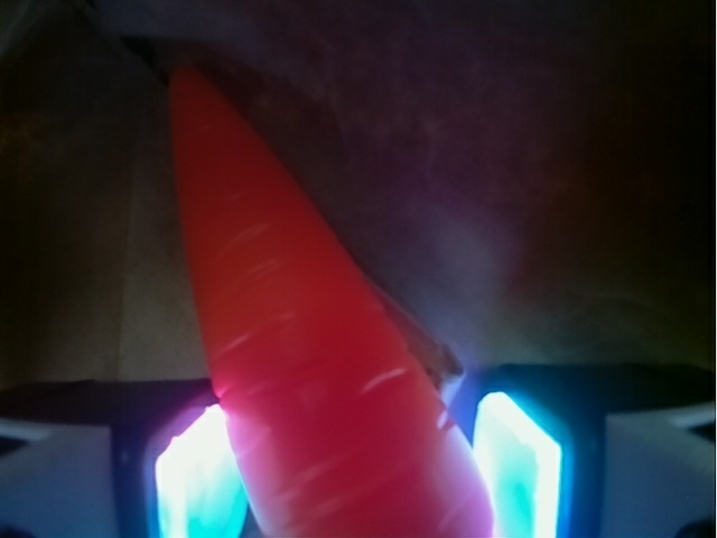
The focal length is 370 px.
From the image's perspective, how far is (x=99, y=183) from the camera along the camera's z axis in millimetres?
77

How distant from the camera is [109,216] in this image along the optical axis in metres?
0.08
